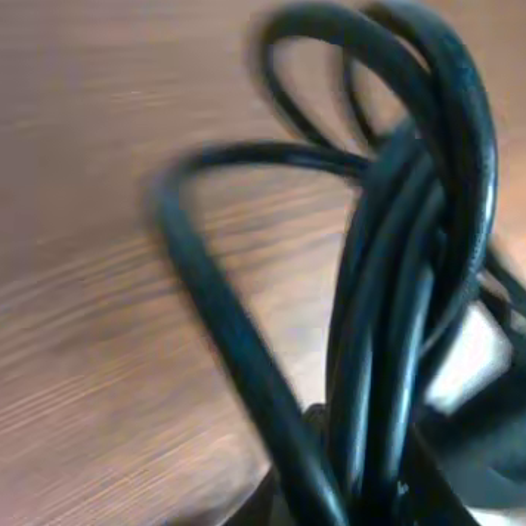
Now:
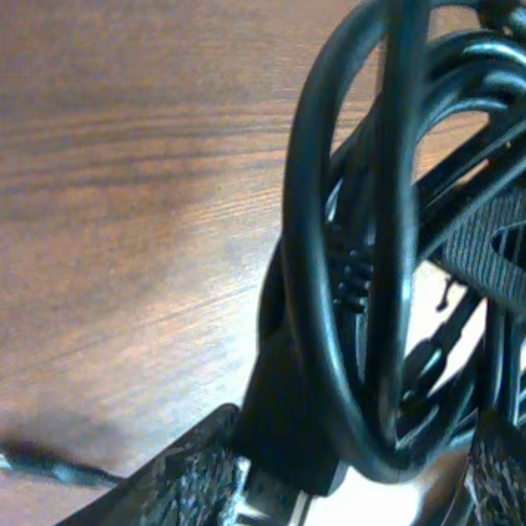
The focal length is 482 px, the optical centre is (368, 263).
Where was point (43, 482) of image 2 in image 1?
out of view
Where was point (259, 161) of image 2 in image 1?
[314, 240]
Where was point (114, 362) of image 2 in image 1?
[204, 455]
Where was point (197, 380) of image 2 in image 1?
hidden
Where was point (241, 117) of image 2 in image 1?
[292, 202]
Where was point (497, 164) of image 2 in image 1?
moved
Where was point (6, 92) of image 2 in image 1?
[87, 227]
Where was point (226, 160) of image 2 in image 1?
[283, 245]
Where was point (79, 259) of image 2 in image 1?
[162, 363]
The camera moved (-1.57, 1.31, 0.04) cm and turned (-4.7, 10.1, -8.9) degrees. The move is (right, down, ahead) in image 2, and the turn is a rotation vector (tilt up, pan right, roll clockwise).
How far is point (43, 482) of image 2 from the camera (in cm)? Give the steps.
In image 1: out of view, so can't triangulate
Estimated depth ≈ 21.3 cm
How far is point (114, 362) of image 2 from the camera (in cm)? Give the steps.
In image 1: (204, 455)
Lens distortion: small
Corrected for the turn = (204, 455) rotated by (4.7, -10.1, 8.9) degrees = (81, 389)
Disparity in x = 81 - 114 = -33 px
Pixels from centre = 81 - 368 = -287 px
Depth = (focal length × move right - pixels from centre × move ahead) / disparity = (482 × (-1.57) - (-287) × 0.04) / (-33) = (-756.74 - (-11.48)) / (-33) = -745.26 / (-33) = 22.6 cm
